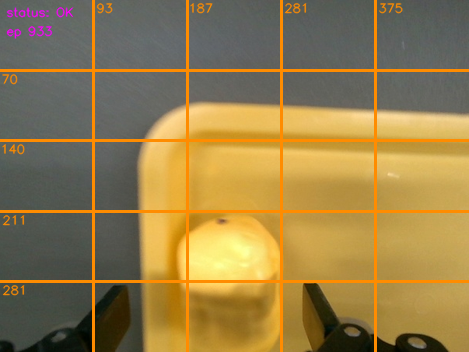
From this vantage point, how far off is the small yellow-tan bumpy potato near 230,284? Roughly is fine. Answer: 16 cm
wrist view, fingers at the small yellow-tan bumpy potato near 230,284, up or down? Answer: up
